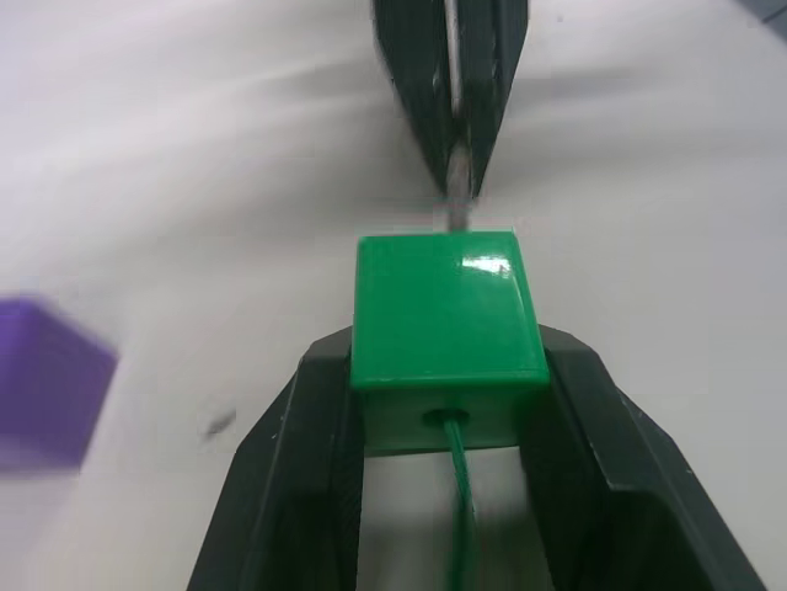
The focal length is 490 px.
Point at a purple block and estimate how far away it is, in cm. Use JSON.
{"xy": [55, 369], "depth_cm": 10.2}
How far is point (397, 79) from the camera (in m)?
0.112
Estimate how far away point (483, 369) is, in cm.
7.0
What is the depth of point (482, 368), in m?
0.070
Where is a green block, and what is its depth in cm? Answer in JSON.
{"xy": [446, 339], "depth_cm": 7.3}
